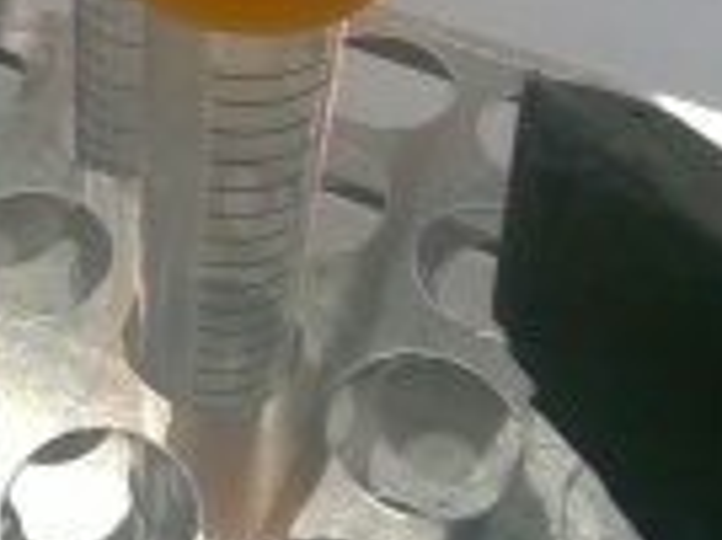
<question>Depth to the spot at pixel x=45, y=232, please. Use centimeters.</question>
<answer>I'd estimate 13.4 cm.</answer>
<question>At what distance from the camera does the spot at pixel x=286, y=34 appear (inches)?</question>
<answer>3.4 in, roughly.</answer>
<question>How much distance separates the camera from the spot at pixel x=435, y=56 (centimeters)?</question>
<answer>It's roughly 15.6 cm from the lens.</answer>
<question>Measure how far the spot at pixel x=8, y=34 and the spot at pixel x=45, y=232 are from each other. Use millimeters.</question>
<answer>Roughly 33 mm in a straight line.</answer>
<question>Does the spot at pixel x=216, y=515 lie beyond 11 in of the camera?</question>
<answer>no</answer>
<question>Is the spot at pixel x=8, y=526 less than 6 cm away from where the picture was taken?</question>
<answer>no</answer>
